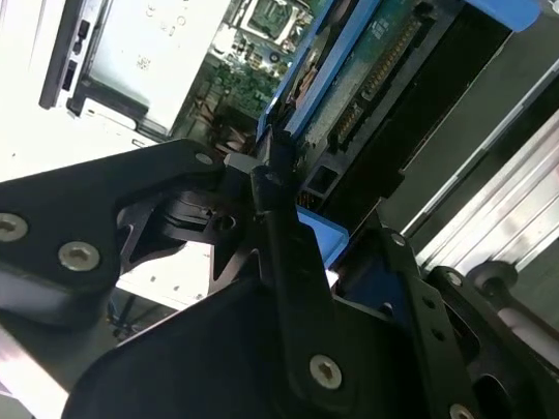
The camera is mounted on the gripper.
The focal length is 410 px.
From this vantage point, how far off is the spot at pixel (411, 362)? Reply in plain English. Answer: Maybe 80 mm.
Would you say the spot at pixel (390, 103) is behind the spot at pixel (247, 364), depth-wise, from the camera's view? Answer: yes
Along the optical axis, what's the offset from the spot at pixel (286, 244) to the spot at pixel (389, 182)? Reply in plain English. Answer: The spot at pixel (389, 182) is farther by 34 mm.
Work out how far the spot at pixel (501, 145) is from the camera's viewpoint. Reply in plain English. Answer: Around 333 mm.
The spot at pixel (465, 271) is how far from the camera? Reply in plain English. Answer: I'd estimate 637 mm.
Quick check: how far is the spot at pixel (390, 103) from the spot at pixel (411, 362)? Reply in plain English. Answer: About 66 mm, straight-line.
